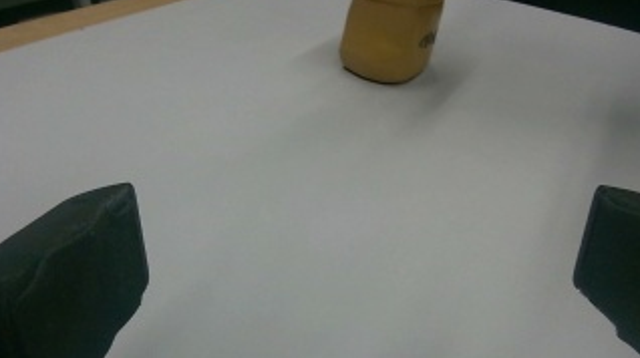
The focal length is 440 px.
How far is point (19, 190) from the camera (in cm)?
22.9
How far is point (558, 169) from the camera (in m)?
0.28
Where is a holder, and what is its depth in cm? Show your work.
Location: (391, 29)
Edge pixels: (348, 15), (435, 34)
Apparent span = sqrt((435 - 348)**2 + (34 - 15)**2) = 89 px
Physical span ~ 6.8 cm
Depth = focal length * physical span / apparent span = 440 * 6.8 / 89 = 33.6 cm
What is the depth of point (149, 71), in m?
0.34
